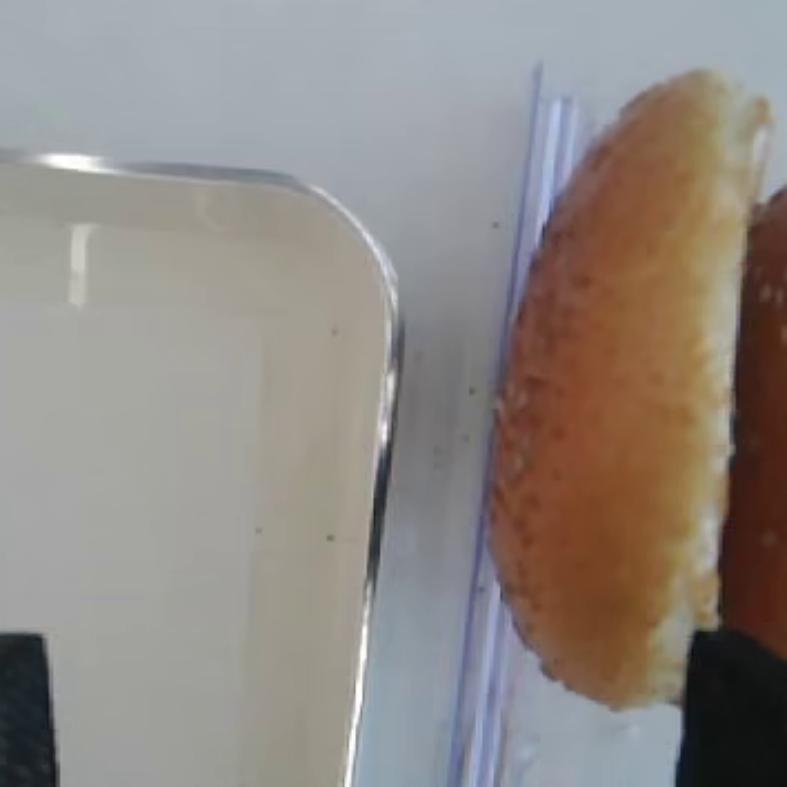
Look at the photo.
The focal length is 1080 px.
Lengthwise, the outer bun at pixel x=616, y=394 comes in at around 83 mm.
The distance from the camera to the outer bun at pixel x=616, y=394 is 131 mm.
